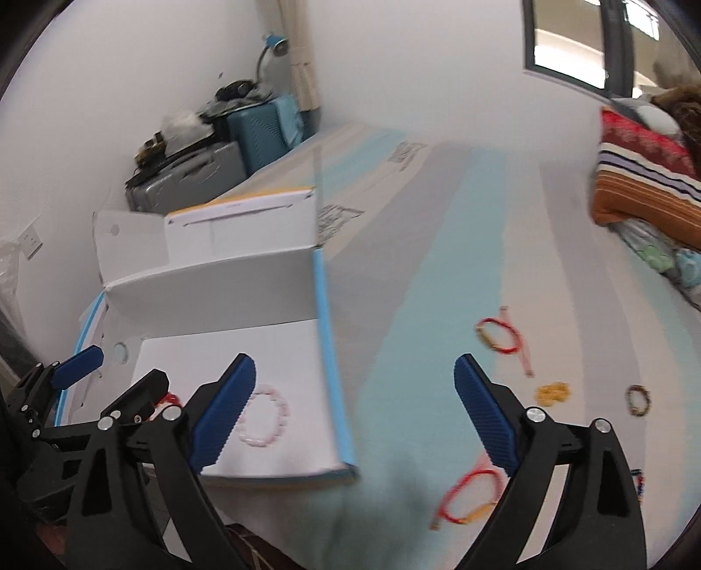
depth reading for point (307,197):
51 centimetres
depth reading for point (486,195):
69 centimetres
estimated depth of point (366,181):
77 centimetres
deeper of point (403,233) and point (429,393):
Point (403,233)
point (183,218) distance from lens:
47 centimetres
